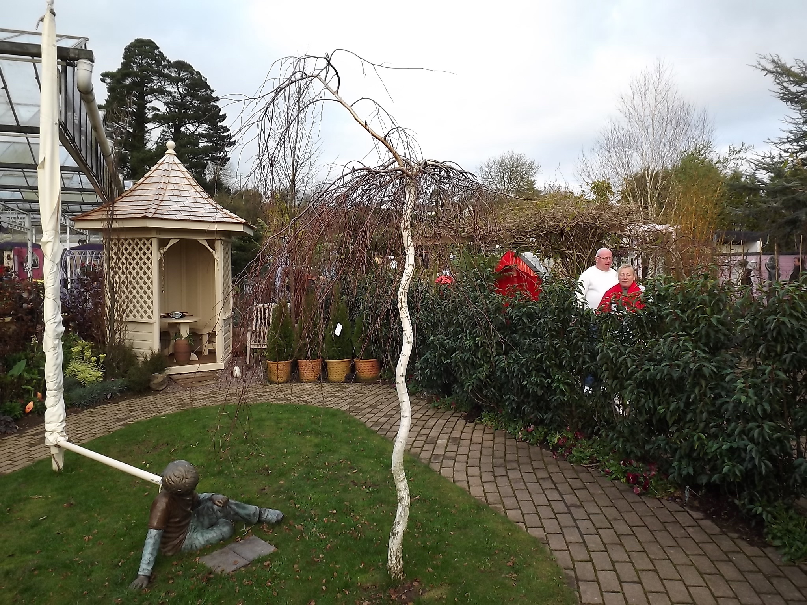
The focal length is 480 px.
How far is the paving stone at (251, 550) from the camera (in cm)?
334.0
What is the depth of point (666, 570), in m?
3.01
